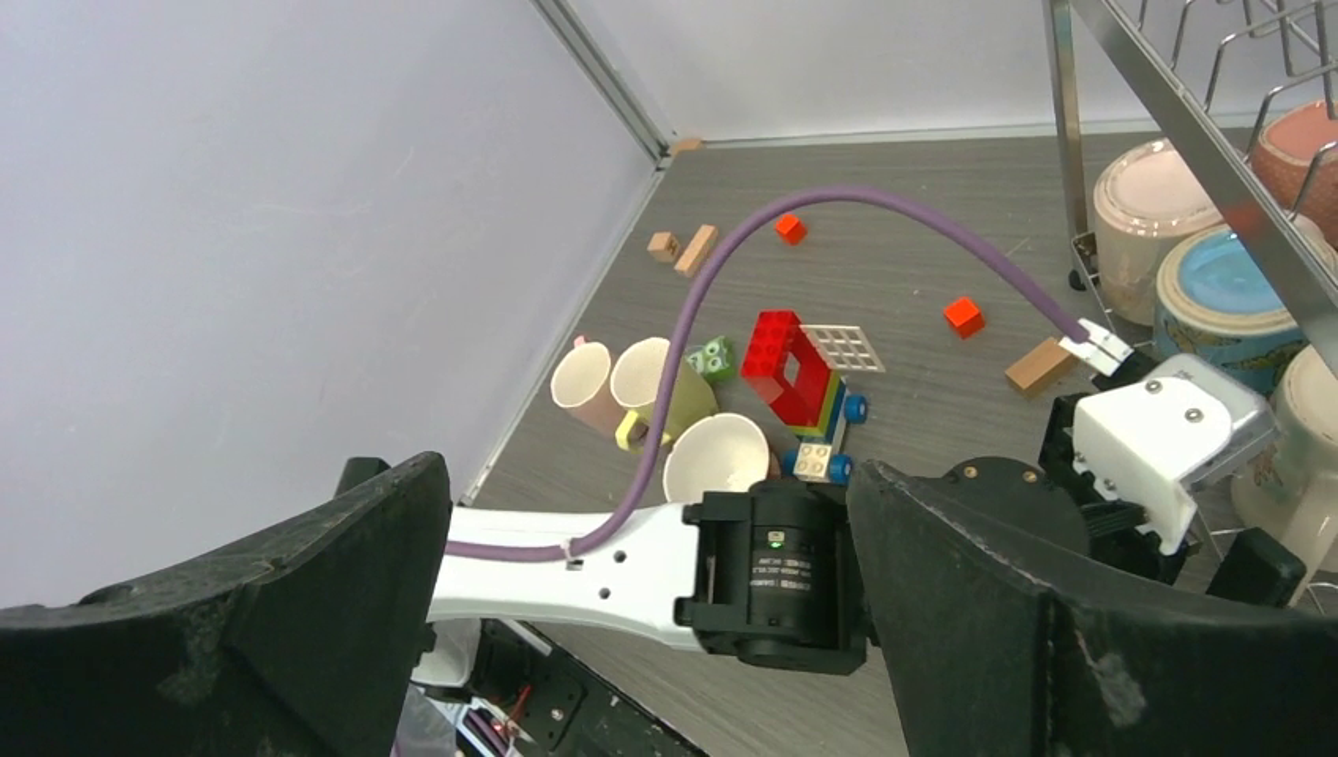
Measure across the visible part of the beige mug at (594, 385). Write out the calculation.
Real size ≈ 7.9 cm
Endpoints: (576, 416), (613, 356)
Size in the image = sqrt((613 - 576)^2 + (416 - 356)^2) = 70 px
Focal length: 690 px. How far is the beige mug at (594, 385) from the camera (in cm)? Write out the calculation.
Distance from the camera = focal length * real size / size in the image = 690 * 7.9 / 70 = 77.9 cm
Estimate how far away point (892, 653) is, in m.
0.121
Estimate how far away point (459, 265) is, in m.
0.942
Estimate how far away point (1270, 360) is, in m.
0.398
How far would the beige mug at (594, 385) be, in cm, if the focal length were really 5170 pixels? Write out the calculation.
Distance from the camera = focal length * real size / size in the image = 5170 * 7.9 / 70 = 583.5 cm
